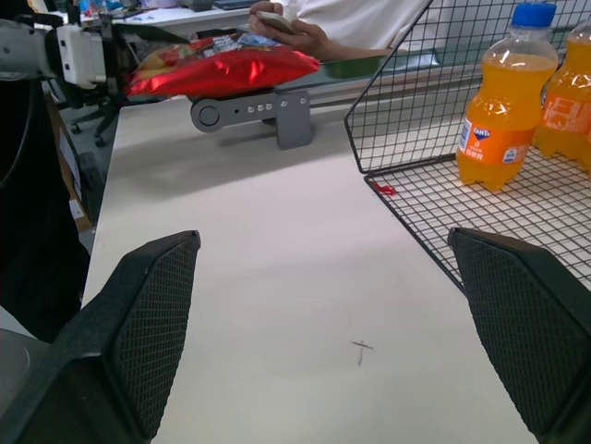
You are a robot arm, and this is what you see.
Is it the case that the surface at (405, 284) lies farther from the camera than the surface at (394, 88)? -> No
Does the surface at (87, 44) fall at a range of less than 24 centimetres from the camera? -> No
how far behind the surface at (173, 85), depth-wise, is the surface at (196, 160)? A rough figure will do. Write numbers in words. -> Nine centimetres
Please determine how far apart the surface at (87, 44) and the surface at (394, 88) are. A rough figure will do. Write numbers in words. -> Thirty-five centimetres
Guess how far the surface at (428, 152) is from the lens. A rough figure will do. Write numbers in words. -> Forty-four centimetres
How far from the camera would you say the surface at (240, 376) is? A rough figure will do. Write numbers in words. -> Twenty-two centimetres
